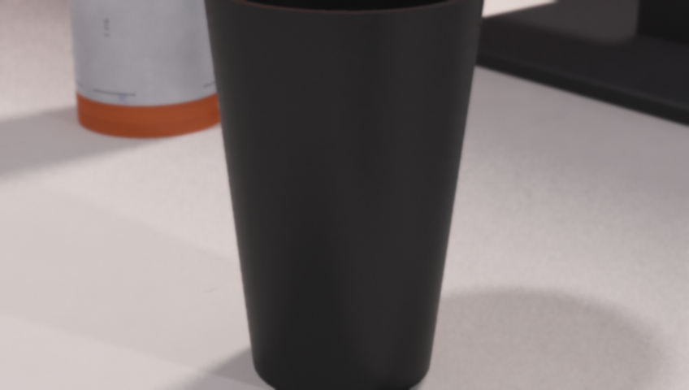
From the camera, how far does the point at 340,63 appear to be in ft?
0.992

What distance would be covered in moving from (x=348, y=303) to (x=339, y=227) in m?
0.023

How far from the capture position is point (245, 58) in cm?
31.2

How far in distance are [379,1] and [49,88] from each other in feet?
0.988

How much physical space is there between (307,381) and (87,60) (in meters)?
0.253

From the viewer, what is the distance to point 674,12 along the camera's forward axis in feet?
2.204

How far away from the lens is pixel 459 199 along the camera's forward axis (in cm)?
49.0

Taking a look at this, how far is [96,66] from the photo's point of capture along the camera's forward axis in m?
0.548

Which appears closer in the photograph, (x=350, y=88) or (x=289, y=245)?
(x=350, y=88)

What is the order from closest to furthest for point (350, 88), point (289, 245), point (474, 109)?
point (350, 88), point (289, 245), point (474, 109)

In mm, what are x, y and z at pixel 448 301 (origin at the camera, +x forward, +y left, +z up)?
(407, -33, -34)

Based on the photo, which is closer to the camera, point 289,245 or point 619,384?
point 289,245

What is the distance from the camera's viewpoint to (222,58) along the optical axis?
1.053 ft

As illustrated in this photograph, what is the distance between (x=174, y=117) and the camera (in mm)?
554

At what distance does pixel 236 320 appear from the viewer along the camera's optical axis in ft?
1.291

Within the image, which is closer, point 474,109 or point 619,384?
point 619,384

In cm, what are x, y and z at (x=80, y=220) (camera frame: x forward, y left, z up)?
(46.7, 9.7, -0.9)

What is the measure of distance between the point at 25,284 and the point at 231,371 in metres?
0.092

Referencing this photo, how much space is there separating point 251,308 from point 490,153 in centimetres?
21.3

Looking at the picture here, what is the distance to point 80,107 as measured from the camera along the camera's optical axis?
566 mm

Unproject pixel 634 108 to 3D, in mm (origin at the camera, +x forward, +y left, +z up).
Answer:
(594, -135, 40)

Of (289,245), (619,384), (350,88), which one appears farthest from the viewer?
(619,384)
